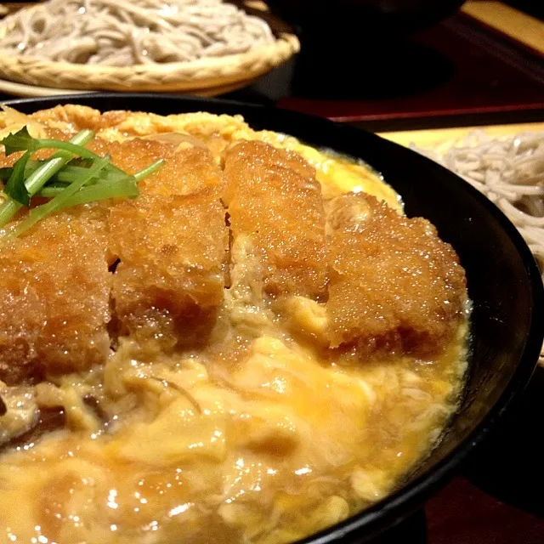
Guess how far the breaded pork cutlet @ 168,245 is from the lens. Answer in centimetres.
I'd say 25.9 cm.
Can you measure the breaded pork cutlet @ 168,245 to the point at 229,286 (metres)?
~0.027 m
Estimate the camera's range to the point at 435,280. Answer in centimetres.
Its depth is about 27.5 cm.
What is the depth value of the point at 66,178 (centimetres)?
I'd estimate 27.7 cm.
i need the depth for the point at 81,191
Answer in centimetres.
That's 27.2 cm.
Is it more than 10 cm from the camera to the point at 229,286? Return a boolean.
true
